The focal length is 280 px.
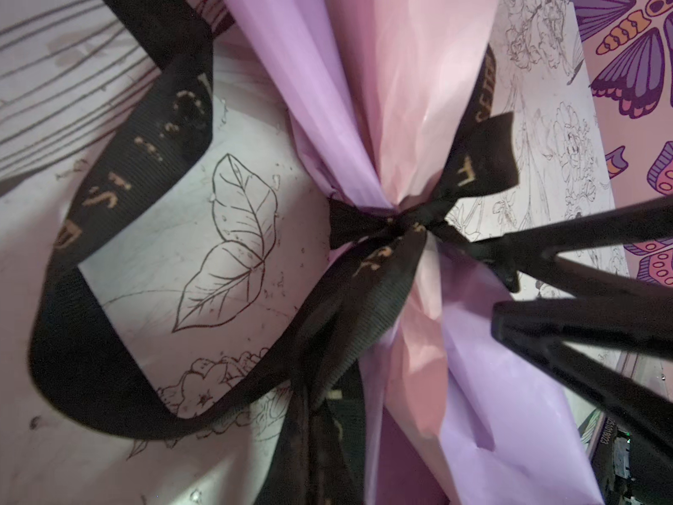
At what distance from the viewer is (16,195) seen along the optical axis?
0.071 meters

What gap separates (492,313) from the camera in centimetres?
9.7

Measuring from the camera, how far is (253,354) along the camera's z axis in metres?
0.112

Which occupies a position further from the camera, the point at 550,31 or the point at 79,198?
the point at 550,31

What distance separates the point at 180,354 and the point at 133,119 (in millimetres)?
75

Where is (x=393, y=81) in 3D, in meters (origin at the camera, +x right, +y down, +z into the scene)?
(0.016, -0.046, 0.082)

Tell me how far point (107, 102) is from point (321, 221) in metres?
0.091

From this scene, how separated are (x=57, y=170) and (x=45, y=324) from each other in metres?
0.043

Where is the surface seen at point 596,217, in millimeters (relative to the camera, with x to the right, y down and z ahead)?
(85, -11, 103)

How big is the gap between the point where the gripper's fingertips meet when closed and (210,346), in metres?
0.041

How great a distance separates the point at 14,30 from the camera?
72 millimetres

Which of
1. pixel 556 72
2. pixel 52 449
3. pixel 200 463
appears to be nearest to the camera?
pixel 52 449

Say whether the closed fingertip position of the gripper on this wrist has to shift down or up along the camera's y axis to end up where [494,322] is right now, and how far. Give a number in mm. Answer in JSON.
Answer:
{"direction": "up", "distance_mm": 28}

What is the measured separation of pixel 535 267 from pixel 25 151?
17.5cm

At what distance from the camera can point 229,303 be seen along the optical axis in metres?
0.107

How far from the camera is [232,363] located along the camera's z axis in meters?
0.107

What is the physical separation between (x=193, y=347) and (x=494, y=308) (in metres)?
0.103

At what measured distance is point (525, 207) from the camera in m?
0.282

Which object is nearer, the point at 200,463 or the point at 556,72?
the point at 200,463

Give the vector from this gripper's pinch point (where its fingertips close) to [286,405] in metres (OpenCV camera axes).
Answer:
(-0.011, 0.012, 0.025)

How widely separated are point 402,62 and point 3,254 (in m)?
0.122

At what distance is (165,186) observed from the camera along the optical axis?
0.304 feet

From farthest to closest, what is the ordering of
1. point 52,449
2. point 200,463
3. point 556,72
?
point 556,72 → point 200,463 → point 52,449

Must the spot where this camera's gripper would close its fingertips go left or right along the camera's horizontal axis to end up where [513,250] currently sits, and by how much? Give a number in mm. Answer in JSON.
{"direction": "right", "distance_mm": 78}

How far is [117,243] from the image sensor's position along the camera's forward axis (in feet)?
0.281

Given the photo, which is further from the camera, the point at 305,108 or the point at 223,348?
the point at 223,348

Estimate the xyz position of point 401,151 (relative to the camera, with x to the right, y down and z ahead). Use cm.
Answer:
(2.0, -3.1, 9.5)
